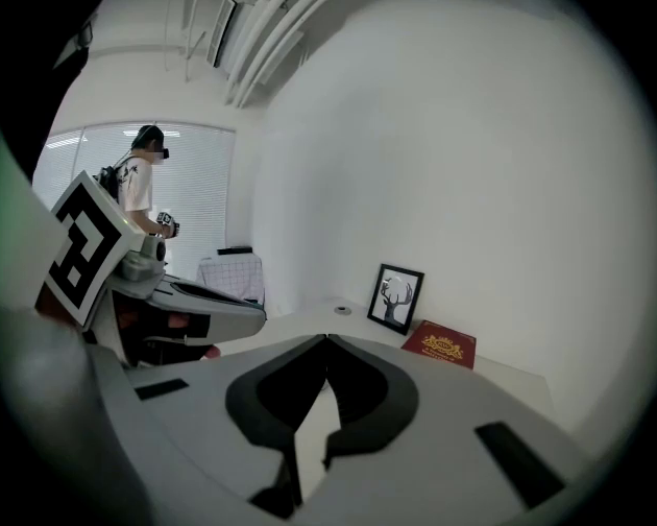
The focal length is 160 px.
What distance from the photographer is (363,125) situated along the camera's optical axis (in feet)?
1.718

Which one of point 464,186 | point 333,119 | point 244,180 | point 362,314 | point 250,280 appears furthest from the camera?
point 244,180

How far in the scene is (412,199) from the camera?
1.443 ft

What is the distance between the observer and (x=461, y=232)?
346 mm

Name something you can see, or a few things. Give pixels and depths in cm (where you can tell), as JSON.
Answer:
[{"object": "gold emblem", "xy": [444, 344], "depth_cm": 31.7}, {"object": "person", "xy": [142, 194]}]

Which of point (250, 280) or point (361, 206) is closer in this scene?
point (361, 206)

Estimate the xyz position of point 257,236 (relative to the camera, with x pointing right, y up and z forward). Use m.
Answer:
(-0.793, 0.293, 1.641)

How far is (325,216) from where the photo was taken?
756mm

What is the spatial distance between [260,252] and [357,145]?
137.4 centimetres

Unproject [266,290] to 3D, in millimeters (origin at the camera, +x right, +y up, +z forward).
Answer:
(-623, -279, 1507)

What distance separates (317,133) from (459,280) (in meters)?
0.989

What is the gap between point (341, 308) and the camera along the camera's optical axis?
0.611 m

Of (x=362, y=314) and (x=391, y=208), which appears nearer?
(x=391, y=208)

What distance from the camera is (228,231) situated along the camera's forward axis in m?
1.770

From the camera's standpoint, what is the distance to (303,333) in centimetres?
44.9

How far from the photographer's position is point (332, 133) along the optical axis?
664mm

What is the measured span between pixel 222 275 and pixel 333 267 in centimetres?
118.5

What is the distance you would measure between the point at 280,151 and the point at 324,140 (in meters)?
0.637
